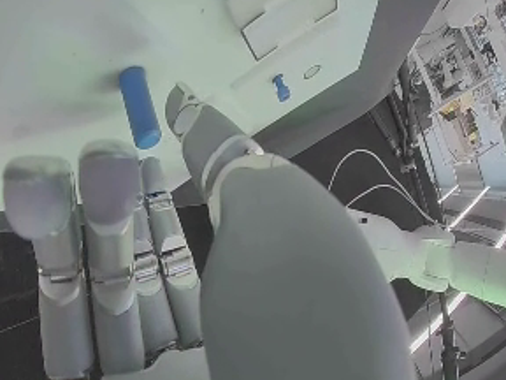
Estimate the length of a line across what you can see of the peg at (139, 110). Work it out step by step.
Physical size ≈ 4.4 cm
Opposite edges: (128, 67), (150, 149)
Apparent size = √((150 - 128)² + (149 - 67)²) = 85 px
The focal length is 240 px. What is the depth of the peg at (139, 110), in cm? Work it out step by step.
Distance from the camera = focal length × physical size / apparent size = 240 × 4.4 / 85 = 12.4 cm
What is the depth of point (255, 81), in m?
0.217
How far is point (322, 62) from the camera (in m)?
0.233
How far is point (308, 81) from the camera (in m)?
0.266
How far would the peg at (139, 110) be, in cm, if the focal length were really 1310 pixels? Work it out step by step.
Distance from the camera = focal length × physical size / apparent size = 1310 × 4.4 / 85 = 67.8 cm
